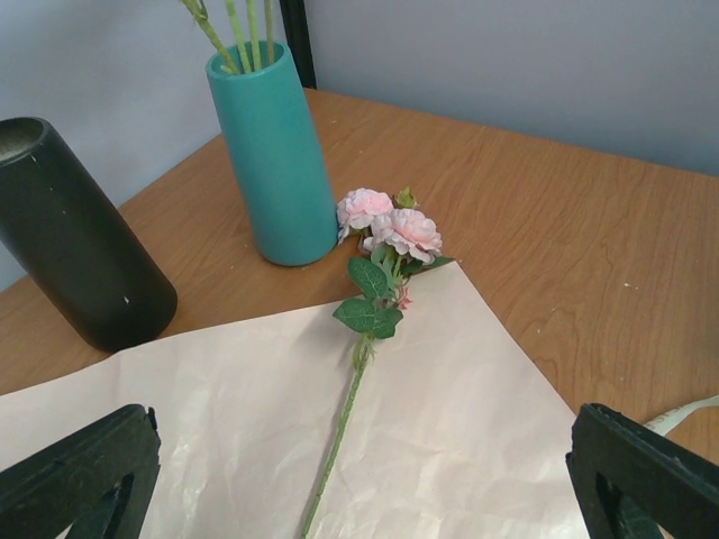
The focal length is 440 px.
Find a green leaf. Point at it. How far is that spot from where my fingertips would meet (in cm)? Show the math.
Where the fingertips would meet: pixel (362, 431), depth ≈ 9.5 cm
Green leaf: pixel (355, 313), depth ≈ 36.8 cm
Forward = object depth - fingertip depth = 36.8 - 9.5 = 27.3 cm
Right of the fingertips ≈ -0.2 cm
Down from the fingertips ≈ 0.1 cm
Total distance = √(forward² + right² + down²) = √(27.3² + (-0.2)² + 0.1²) = 27.3 cm
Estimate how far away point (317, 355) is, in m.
0.411
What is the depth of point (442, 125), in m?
0.662
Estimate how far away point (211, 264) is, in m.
0.509
